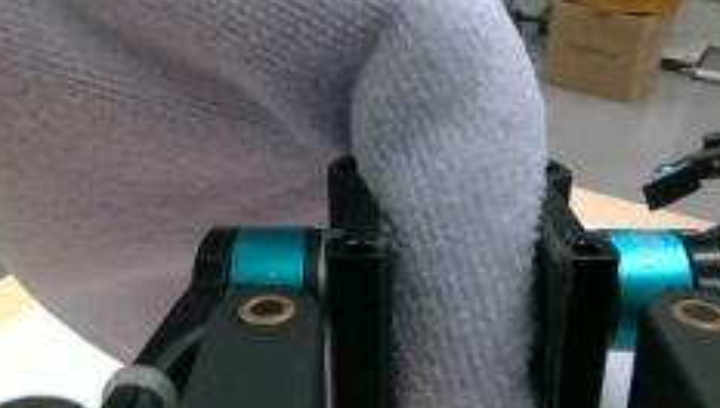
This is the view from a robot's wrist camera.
### Give me the range from the camera to the folded white terry towel near x=233, y=112.
1) 2 cm 2) 5 cm 3) 20 cm 4) 10 cm
4)

### dist point x=16, y=140 to the folded white terry towel near x=233, y=112?
1) 2 cm 2) 3 cm 3) 1 cm
2)

### Find the distance between point x=143, y=97 and point x=560, y=233.
1) 3 cm 2) 11 cm 3) 6 cm
3)

### Point x=369, y=366 is how far from the camera?
1) 5 cm 2) 8 cm 3) 3 cm
2)

### Give me the range from the camera to point x=16, y=140.
1) 10 cm 2) 18 cm
1)

### How far are point x=381, y=177 and point x=50, y=81 from each other? No need to be exact.
5 cm

### Give me the range from the camera to point x=50, y=81.
1) 13 cm 2) 10 cm
2)

